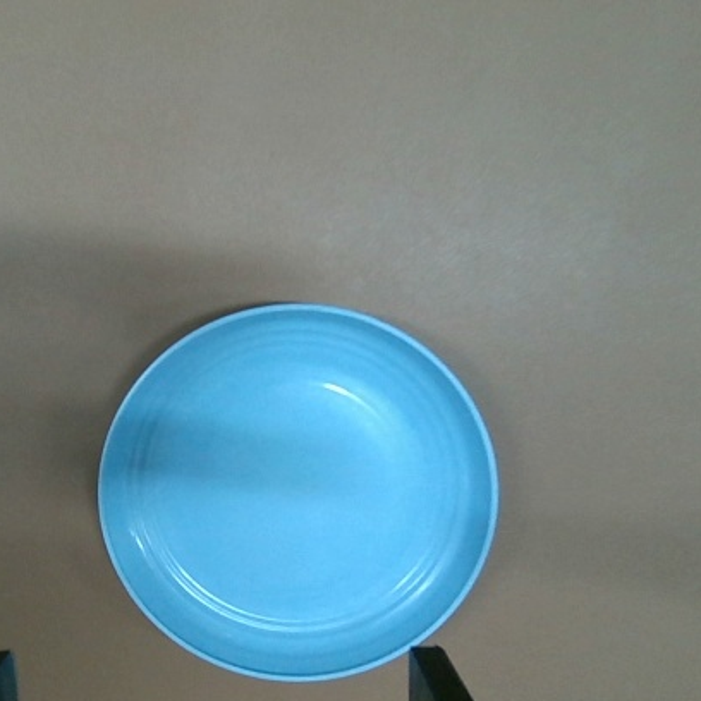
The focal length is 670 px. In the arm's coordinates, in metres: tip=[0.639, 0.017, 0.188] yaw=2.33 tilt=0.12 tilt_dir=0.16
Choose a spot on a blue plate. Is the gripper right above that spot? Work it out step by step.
Blue plate: pixel (298, 485)
Where the gripper would land: (256, 455)
Gap right in the image ≈ 0.022 m
Gap up in the image ≈ -0.016 m
Image right, in the arm's axes = (cos(yaw), sin(yaw)) = (cos(2.33), sin(2.33)) = (-0.688, 0.725)
Image up, in the arm's axes = (-sin(yaw), cos(yaw)) = (-0.725, -0.688)
Move = gap right * image right + gap up * image up = 0.022 * (-0.688, 0.725) + (-0.016) * (-0.725, -0.688) = (-0.004, 0.027) m
Goal = tip + move = (0.639, 0.017) + (-0.004, 0.027) = (0.635, 0.044) m
Length of the move = sqrt((-0.004)^2 + 0.027^2) = 0.027 m
Lined up (within 0.02 m)? 0.027 >= 0.02, so no
